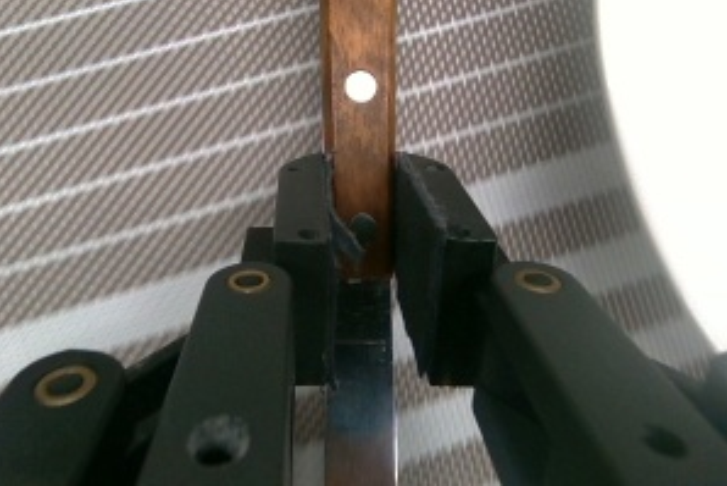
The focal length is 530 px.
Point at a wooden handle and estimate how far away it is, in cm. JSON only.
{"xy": [362, 50], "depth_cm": 9.8}
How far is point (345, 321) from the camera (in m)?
0.100
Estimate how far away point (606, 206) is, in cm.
12.6
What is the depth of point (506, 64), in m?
0.127
